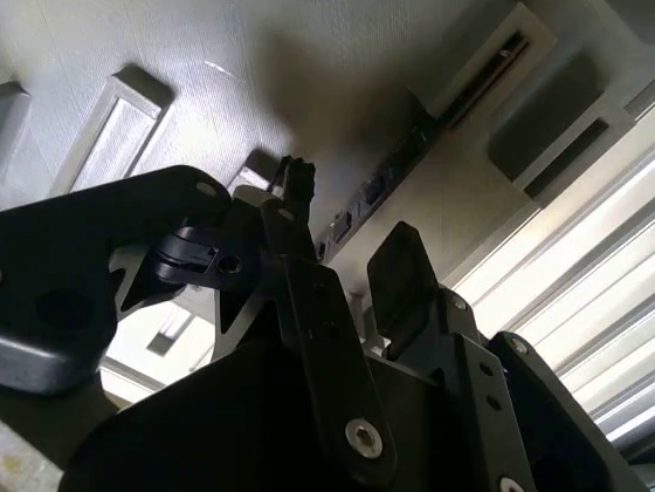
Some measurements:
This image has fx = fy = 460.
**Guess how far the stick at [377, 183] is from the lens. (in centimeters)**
Roughly 16 cm from the viewpoint.

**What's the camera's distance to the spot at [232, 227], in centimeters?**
Somewhere near 11 cm.

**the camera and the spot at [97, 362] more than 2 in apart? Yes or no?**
yes

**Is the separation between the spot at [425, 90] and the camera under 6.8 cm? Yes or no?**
no

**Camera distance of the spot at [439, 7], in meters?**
Maybe 0.13 m.

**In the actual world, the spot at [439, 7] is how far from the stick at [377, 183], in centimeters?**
Somewhere around 6 cm.

